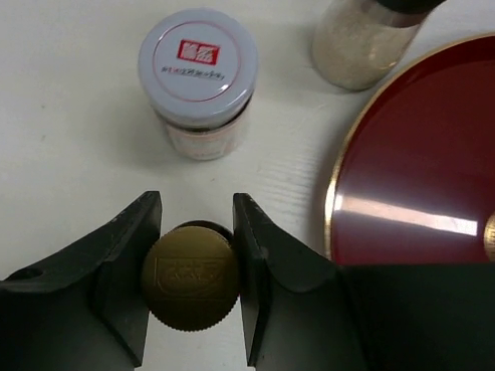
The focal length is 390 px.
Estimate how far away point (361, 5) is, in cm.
22.3
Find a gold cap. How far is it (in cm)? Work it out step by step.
Pixel: (190, 268)
Endpoints: (189, 225), (189, 330)
Span in pixels = 330 - 225 = 105 px
Real span ≈ 2.7 cm
Distance = focal length * real span / span in pixels = 390 * 2.7 / 105 = 10.0 cm
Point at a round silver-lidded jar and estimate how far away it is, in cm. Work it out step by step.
Pixel: (199, 56)
Endpoints: (152, 107), (257, 55)
Span in pixels = sqrt((257 - 152)^2 + (107 - 55)^2) = 117 px
Real span ≈ 6.0 cm
Distance = focal length * real span / span in pixels = 390 * 6.0 / 117 = 20.0 cm
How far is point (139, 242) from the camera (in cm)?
10.5
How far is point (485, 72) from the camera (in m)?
0.292
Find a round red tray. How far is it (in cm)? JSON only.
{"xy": [433, 185], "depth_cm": 27.3}
